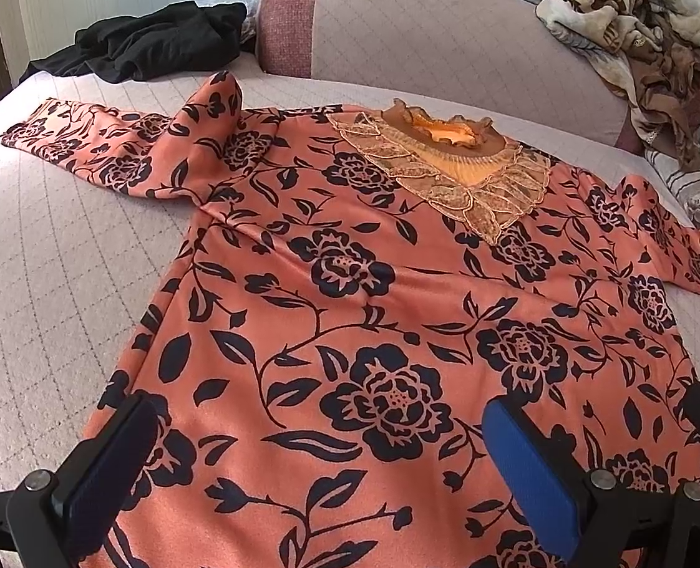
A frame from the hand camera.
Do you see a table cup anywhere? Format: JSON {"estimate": false}
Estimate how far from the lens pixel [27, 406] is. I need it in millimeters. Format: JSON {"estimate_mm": 167}
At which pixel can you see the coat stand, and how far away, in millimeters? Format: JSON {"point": null, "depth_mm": null}
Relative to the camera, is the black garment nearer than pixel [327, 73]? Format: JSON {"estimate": true}
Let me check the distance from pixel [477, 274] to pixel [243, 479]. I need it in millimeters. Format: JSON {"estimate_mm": 230}
